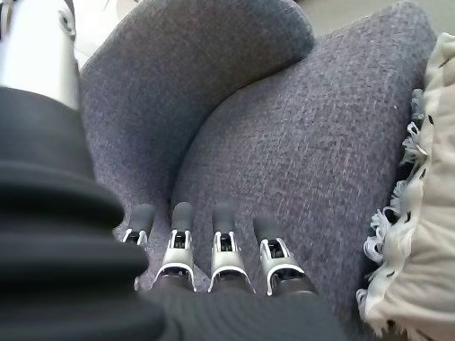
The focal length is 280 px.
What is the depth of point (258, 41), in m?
0.645
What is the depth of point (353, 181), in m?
0.399
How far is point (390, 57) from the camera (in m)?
0.455
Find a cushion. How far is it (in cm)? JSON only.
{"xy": [435, 283], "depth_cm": 30.6}
